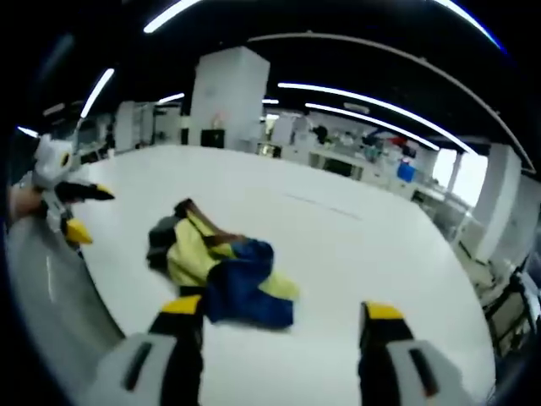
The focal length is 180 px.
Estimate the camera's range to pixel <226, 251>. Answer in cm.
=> The depth is 24.9 centimeters.
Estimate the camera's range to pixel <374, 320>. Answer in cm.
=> The depth is 7.8 centimeters.
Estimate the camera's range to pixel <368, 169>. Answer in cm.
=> The depth is 211.1 centimeters.
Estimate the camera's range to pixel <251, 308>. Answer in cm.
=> The depth is 19.0 centimeters.
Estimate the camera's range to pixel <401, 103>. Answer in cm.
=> The depth is 308.4 centimeters.
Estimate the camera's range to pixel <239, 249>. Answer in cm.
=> The depth is 24.7 centimeters.
